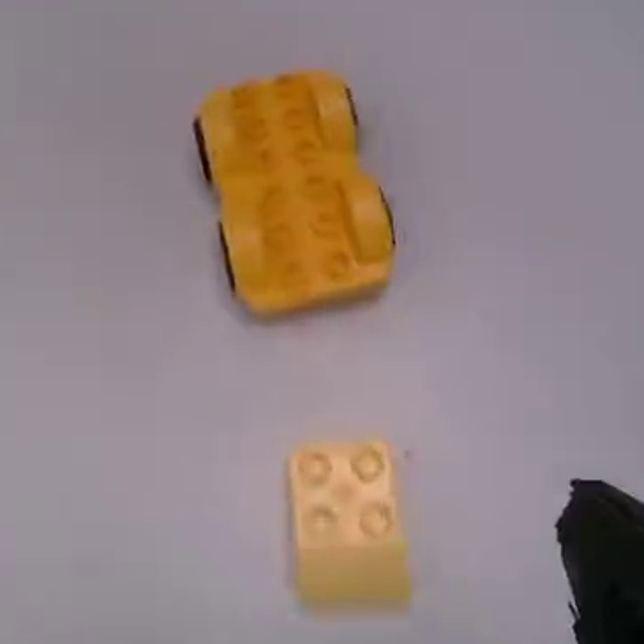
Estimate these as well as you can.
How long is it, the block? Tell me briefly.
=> The span of the block along its longest direction is 2.0 inches.
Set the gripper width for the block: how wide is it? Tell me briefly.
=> The block is approximately 1.3 inches in width.
